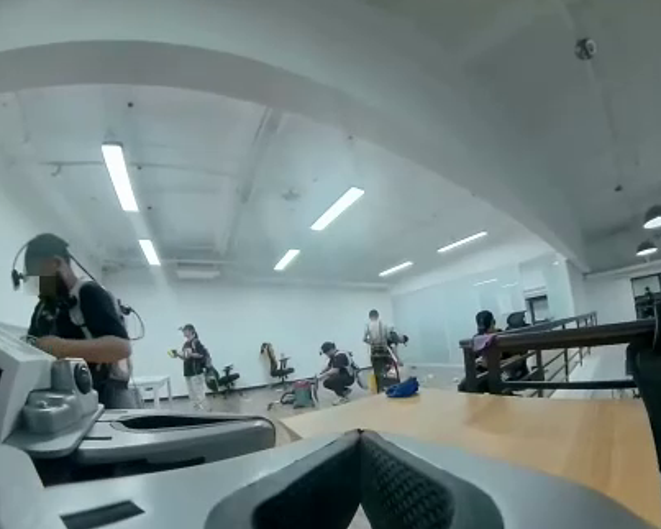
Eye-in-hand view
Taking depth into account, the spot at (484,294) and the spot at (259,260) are 5.54 meters apart.
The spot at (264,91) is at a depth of 1.07 meters.
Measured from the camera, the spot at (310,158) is 3.42 meters away.
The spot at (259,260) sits 6.41 meters from the camera.
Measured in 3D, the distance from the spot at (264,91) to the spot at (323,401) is 4.25 meters.
